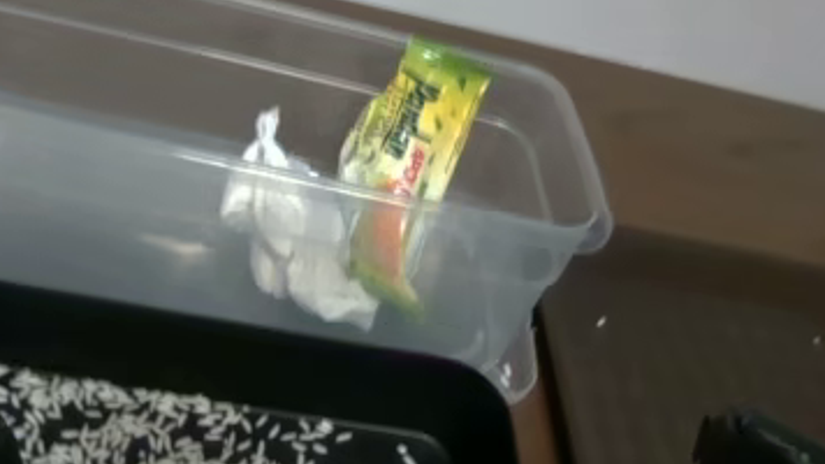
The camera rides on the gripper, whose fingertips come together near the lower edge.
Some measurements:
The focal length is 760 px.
Looking at this frame, should the TCP go left to align with the white tissue located at (295,226)?
yes
Looking at this frame, should the TCP go left to align with the yellow-green snack wrapper located at (409,135)?
no
remaining end effector advance to the white tissue located at (295,226)? Answer in a sentence.
The remaining forward travel before the fingers are even with the white tissue located at (295,226) is 17.5 cm.
In gripper-forward terms, how far away is the yellow-green snack wrapper located at (409,135) from the tips? Answer in a sentence.
Along the tool axis, the yellow-green snack wrapper located at (409,135) sits beyond the tool tip by 27.3 cm.
